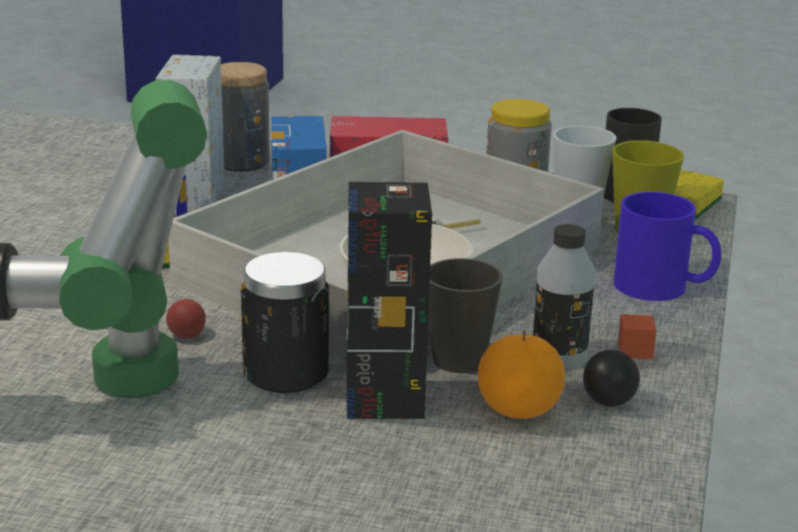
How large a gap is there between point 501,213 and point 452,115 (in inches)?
99.55

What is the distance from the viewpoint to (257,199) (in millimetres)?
1545

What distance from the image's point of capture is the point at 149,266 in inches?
48.22

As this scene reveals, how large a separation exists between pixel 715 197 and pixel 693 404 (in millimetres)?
513

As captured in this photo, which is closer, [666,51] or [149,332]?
[149,332]

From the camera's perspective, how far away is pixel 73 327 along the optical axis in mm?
1384

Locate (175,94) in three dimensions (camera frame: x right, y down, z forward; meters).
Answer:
(-0.194, -0.149, 1.176)

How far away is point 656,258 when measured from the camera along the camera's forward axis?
1.451 meters

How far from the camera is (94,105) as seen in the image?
13.639 ft

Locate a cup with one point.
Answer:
[462,312]

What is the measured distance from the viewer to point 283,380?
4.141 feet

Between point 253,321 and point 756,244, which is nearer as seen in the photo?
point 253,321

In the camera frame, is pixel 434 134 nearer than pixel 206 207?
No

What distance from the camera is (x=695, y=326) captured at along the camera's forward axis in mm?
1421

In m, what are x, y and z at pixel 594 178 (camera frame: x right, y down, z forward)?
(0.235, -0.105, 1.629)

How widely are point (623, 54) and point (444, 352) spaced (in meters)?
3.687

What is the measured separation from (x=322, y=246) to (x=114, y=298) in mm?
447

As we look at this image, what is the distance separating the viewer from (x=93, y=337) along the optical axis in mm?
1366
